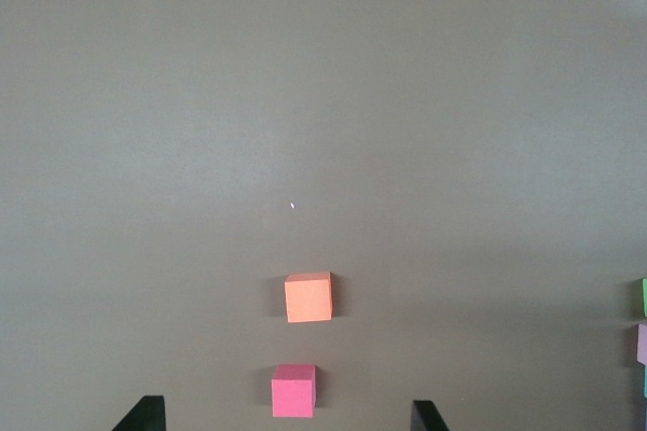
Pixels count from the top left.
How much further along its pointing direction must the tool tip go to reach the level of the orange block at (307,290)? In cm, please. Still 42.7 cm.
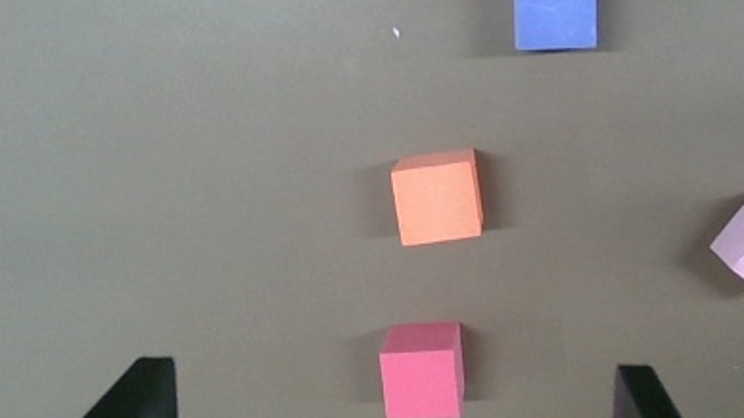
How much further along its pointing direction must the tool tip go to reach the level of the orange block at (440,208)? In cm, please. Still 40.9 cm.
